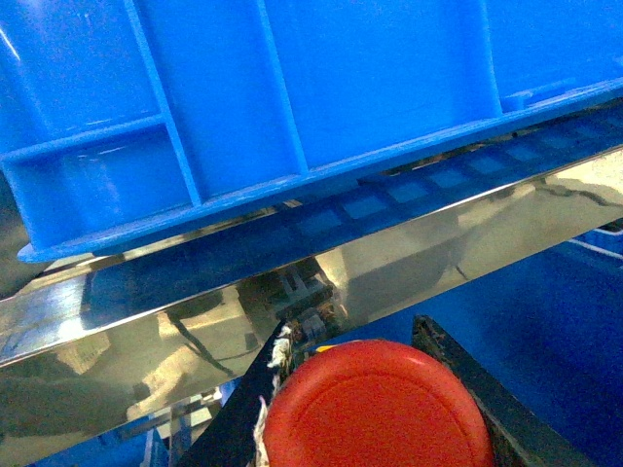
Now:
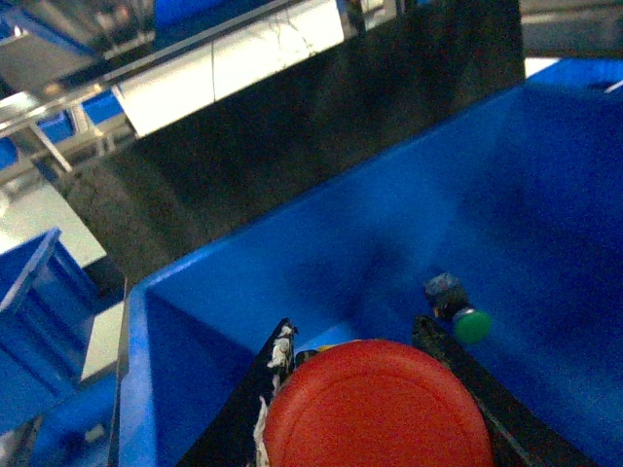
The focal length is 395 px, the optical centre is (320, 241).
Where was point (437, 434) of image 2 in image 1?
on the gripper
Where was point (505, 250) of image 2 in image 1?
[524, 377]
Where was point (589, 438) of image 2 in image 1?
out of view
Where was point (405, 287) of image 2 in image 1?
hidden
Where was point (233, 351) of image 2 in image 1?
hidden
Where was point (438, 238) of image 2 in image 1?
hidden
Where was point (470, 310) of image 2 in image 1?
hidden
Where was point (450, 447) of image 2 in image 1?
on the gripper
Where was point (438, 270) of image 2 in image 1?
hidden
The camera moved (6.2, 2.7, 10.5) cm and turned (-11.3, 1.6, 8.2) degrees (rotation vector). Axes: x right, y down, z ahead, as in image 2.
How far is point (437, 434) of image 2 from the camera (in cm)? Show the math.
In image 1: it moves with the camera, so can't triangulate
Depth by eye ≈ 6.4 cm
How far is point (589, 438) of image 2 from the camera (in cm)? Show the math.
In image 1: out of view, so can't triangulate
Depth by eye ≈ 30.5 cm
